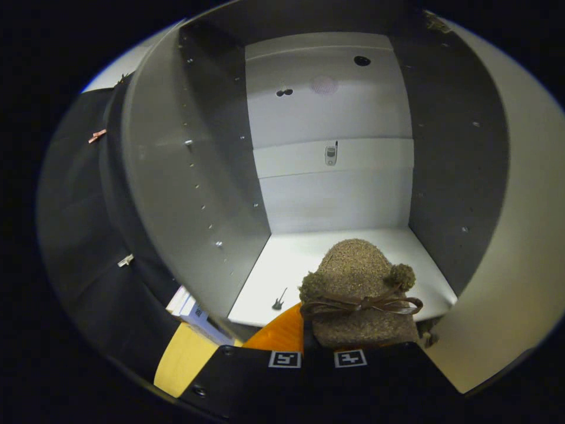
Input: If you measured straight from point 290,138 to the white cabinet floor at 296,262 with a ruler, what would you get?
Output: 28.7 cm
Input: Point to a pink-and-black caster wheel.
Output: I can't see the pink-and-black caster wheel here.
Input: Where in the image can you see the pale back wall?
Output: 331,188
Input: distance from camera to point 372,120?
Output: 31.7 cm
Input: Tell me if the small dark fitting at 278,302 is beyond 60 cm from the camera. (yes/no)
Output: no
